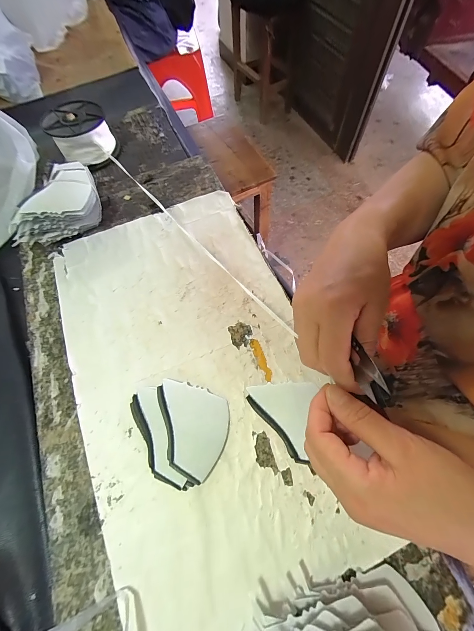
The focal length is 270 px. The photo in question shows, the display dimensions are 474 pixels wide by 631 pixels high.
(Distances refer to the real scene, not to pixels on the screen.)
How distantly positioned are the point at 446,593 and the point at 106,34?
1.13 meters

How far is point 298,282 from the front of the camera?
1179 mm

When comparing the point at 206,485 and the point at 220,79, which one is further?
the point at 220,79

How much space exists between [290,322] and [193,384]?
0.13m

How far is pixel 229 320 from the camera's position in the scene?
314 mm

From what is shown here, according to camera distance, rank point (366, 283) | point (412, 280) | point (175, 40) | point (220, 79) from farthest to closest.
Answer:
1. point (220, 79)
2. point (175, 40)
3. point (412, 280)
4. point (366, 283)

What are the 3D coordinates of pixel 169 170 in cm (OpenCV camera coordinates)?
(-10.6, -22.9, 42.9)

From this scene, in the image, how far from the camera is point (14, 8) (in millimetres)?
667

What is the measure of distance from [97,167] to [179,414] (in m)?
0.42

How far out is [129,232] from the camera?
37.6cm

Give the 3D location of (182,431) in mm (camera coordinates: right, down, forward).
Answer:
(-52, 110, 256)

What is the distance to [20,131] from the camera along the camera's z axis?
0.37 meters

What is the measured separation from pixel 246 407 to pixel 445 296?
224 millimetres

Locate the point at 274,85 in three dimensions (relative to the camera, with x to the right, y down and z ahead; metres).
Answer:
(0.214, -1.317, 1.556)

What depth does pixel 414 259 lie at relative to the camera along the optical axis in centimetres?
31.1

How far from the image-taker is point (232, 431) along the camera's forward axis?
0.26 meters

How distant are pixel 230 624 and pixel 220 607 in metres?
0.01

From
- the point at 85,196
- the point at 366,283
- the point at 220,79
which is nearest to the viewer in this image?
the point at 366,283

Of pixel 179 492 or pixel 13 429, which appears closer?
pixel 179 492

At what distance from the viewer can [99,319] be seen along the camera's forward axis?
0.32 m

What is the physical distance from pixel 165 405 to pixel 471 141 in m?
0.39

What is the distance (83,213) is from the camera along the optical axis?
341mm

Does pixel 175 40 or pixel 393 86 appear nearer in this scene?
pixel 175 40
